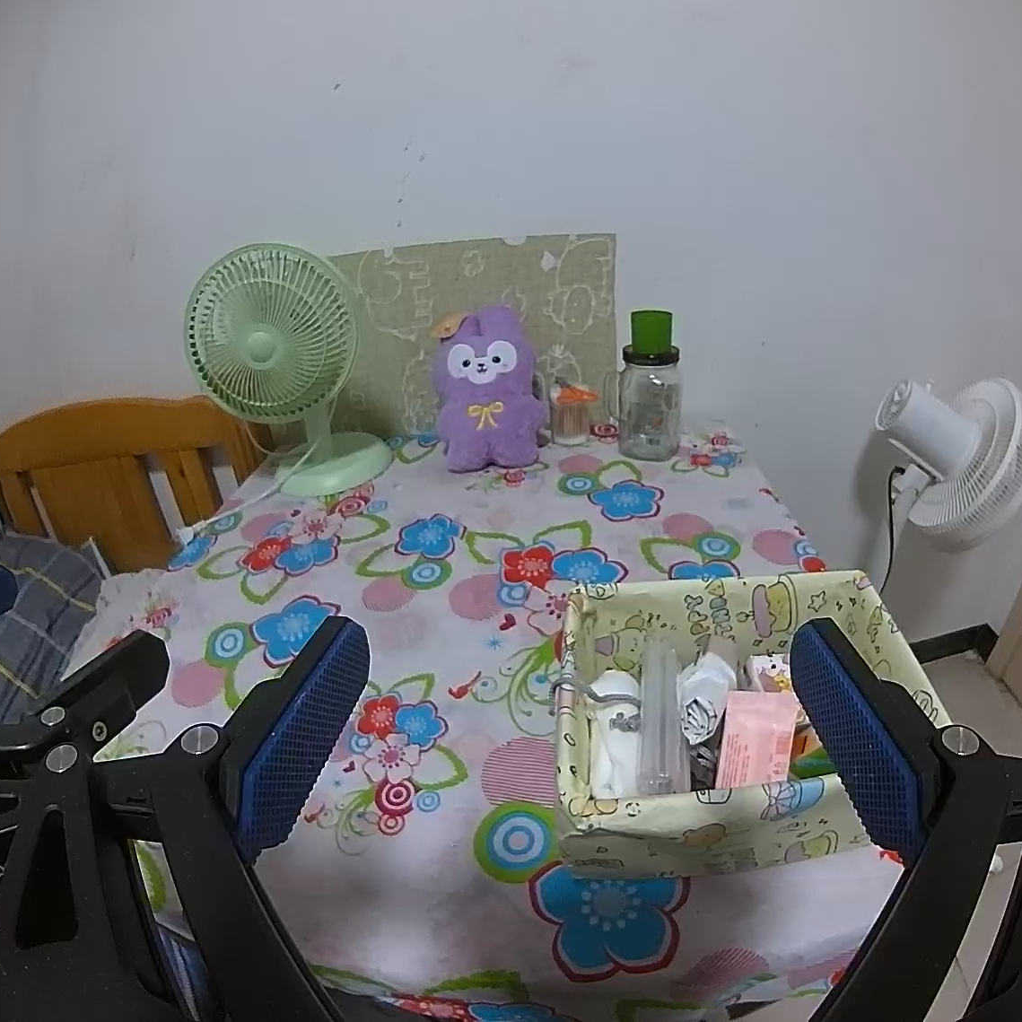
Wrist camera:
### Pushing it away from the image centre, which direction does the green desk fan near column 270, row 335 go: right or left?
Left

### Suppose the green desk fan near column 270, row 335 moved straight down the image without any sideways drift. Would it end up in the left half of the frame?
Yes

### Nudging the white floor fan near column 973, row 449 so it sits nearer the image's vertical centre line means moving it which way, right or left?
Left

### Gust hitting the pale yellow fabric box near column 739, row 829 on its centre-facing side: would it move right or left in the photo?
Right

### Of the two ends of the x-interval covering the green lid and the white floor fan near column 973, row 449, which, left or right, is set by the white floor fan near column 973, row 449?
Right

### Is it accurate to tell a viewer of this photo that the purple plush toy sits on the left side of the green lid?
Yes

